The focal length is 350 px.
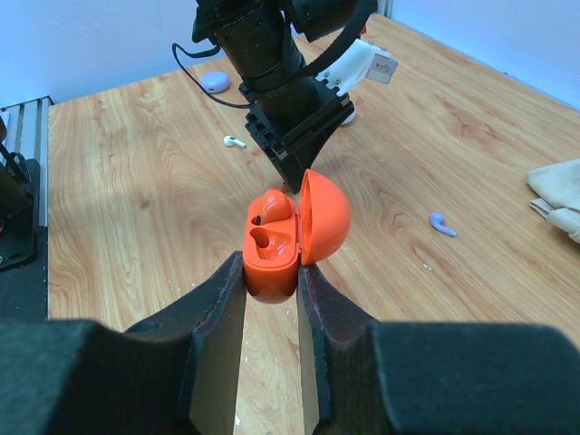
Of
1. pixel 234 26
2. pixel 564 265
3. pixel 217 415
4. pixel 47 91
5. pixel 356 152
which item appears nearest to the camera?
pixel 217 415

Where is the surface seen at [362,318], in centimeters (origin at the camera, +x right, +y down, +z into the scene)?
(1.7, 2.4, 8.0)

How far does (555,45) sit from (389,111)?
26.2 cm

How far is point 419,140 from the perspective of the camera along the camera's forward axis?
1.562 ft

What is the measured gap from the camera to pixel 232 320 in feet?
0.332

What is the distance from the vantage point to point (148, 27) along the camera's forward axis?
0.638m

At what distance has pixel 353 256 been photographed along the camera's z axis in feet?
1.177

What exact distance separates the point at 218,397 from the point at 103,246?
36.3 cm

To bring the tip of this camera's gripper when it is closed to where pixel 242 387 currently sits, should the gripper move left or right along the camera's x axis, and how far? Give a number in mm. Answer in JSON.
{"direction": "left", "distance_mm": 30}

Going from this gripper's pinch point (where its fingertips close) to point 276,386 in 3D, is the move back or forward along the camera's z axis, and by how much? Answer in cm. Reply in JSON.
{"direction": "forward", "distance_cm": 13.1}

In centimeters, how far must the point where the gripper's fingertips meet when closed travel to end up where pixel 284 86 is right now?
20.6

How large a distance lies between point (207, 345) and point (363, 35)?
778 millimetres

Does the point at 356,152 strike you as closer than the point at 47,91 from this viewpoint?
Yes

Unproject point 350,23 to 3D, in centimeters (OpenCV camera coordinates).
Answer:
(4.6, -14.1, 25.7)

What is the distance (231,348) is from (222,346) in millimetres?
14

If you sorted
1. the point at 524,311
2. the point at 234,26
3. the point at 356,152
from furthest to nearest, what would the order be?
the point at 356,152 → the point at 524,311 → the point at 234,26

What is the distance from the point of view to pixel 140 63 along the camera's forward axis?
673mm

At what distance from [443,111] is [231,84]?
353 mm

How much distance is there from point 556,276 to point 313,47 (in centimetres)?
57.6

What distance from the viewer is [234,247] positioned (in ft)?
1.242

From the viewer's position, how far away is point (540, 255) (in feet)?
1.119

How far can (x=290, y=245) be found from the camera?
130 millimetres

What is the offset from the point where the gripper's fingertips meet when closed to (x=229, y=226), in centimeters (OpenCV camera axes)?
(-5.9, -0.7, 25.0)

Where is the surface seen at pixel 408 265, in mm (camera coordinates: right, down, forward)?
(119, 50, 345)

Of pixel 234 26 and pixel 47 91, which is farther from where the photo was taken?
pixel 47 91

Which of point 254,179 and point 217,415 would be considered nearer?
point 217,415

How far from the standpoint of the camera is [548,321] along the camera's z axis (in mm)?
298
